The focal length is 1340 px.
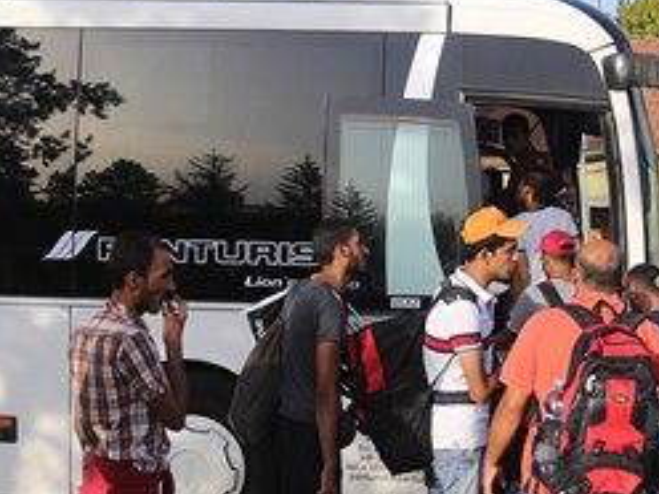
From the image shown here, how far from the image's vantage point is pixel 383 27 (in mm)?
7736

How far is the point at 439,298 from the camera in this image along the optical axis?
5447mm

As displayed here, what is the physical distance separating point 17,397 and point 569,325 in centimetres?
397

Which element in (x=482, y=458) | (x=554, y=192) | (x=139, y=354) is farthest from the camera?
(x=554, y=192)

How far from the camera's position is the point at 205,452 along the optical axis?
7752 millimetres

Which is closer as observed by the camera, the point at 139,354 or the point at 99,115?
the point at 139,354

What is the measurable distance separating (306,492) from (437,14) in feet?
10.8

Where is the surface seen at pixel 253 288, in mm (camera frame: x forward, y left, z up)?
(7624, 431, -236)

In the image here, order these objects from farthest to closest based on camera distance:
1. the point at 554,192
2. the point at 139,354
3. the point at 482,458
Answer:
the point at 554,192
the point at 482,458
the point at 139,354

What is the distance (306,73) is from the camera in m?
7.72

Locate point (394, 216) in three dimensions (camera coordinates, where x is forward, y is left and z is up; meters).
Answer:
(7.53, -0.37, 0.17)

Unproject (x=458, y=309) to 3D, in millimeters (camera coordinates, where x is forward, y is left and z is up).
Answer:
(5354, -519, -252)

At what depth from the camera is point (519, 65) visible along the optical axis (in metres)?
7.69

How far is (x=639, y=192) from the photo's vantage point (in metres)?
7.66

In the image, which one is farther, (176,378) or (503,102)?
(503,102)

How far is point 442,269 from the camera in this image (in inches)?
293

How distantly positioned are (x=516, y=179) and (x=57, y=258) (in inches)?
106

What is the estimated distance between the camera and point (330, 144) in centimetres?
760

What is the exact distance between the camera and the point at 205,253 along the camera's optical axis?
25.2 feet

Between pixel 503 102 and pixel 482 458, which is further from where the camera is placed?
pixel 503 102

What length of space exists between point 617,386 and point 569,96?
11.1 feet

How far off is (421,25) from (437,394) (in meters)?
2.99

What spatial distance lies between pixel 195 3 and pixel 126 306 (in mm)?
3633
